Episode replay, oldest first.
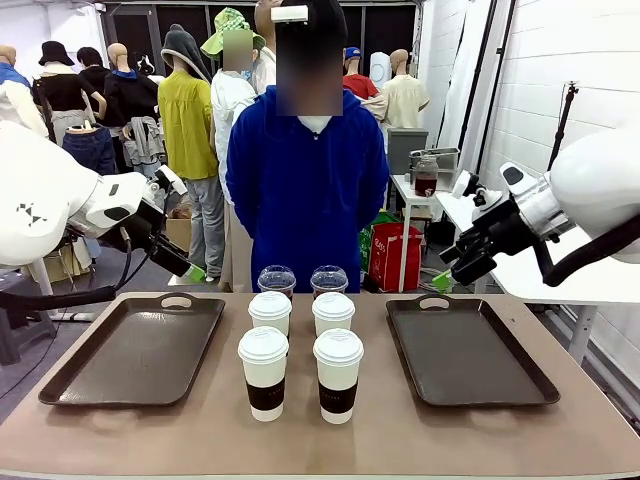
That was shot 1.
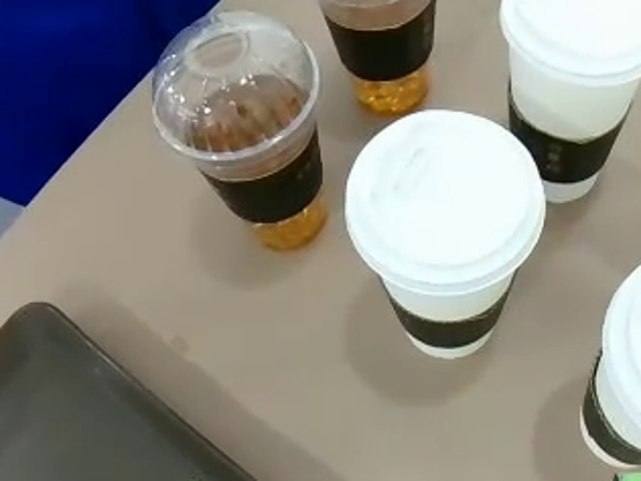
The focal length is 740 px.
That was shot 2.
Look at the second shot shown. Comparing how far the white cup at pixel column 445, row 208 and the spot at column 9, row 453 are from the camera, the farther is the spot at column 9, row 453.
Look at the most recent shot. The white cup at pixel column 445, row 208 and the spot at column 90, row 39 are 444 mm apart.
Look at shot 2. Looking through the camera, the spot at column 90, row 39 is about 629 mm away.
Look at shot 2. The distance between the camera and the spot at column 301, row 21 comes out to 598 mm.
